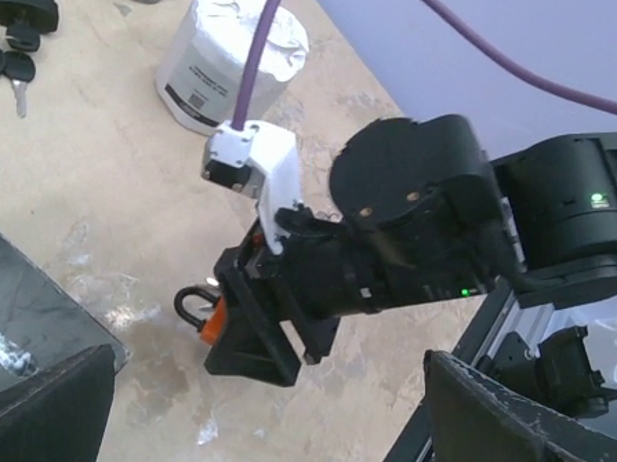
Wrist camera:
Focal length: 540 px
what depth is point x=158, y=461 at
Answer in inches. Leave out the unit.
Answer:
14.9
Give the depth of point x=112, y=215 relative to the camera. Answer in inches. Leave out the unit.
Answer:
17.8
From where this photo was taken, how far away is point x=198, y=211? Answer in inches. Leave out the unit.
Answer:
20.0
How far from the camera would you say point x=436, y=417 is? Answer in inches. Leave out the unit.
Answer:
5.1
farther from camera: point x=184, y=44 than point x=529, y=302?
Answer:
yes
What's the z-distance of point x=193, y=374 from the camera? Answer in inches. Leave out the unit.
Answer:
16.8
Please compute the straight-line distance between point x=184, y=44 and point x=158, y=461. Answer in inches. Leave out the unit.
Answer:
13.9
